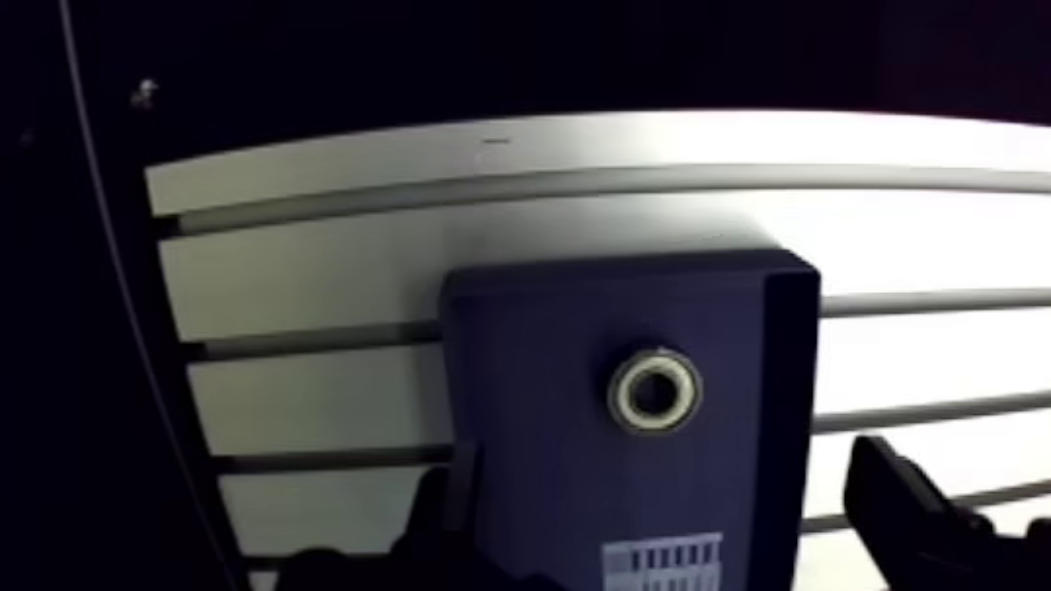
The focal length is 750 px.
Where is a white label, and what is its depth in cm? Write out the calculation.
Position in the image: (660, 568)
Edges: (602, 578), (721, 566)
Apparent span = √((721 − 602)² + (578 − 566)²) = 120 px
Real span ≈ 5.1 cm
Depth = focal length × real span / apparent span = 750 × 5.1 / 120 = 31.9 cm
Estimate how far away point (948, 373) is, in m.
0.282
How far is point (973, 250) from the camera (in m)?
0.262
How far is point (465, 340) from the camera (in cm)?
26.2
